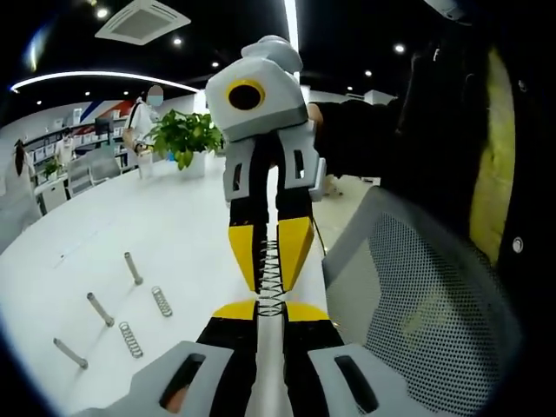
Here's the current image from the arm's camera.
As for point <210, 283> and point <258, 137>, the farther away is point <210, 283>.
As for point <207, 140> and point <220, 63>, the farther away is point <220, 63>.
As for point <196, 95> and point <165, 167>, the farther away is point <196, 95>.
